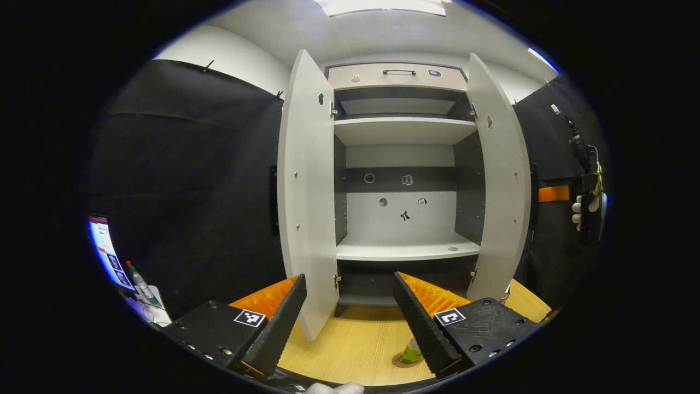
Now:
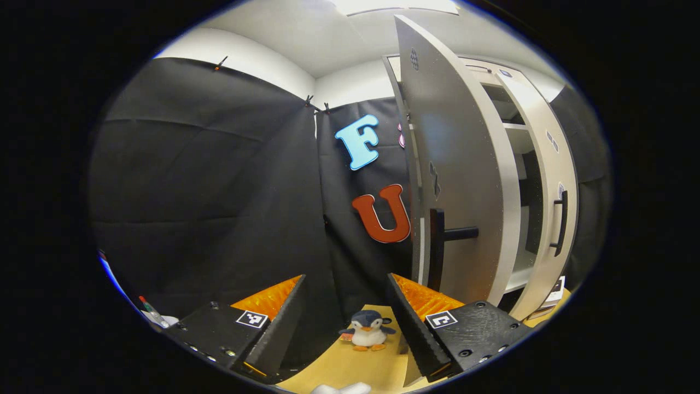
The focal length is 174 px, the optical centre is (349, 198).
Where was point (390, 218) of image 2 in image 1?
hidden
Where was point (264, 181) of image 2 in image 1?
[235, 163]
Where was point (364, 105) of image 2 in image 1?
hidden
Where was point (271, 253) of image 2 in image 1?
[237, 221]
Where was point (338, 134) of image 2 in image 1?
hidden
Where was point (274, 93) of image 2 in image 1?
[249, 90]
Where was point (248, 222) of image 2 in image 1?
[220, 194]
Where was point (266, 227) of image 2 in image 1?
[234, 199]
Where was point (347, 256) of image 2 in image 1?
hidden
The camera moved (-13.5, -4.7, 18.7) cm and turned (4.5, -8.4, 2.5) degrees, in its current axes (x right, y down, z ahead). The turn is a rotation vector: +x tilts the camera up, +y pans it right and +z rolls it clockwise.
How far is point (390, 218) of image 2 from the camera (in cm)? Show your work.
Match in image 1: hidden, so can't triangulate
Estimated depth ≈ 91.5 cm
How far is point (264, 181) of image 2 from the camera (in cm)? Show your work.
Match in image 1: (235, 163)
Lens distortion: too large to triangulate
Estimated depth ≈ 69.3 cm
